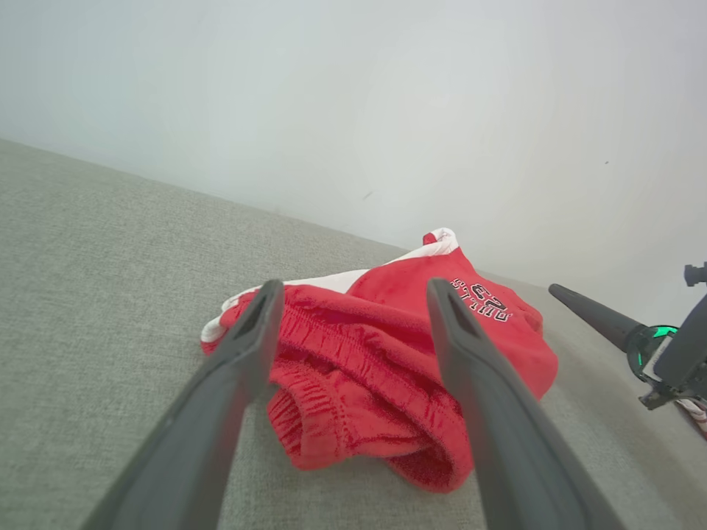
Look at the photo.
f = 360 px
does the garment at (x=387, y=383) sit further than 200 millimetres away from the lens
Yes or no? No
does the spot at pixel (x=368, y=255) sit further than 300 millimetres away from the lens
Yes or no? Yes
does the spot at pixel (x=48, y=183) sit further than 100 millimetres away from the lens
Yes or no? Yes
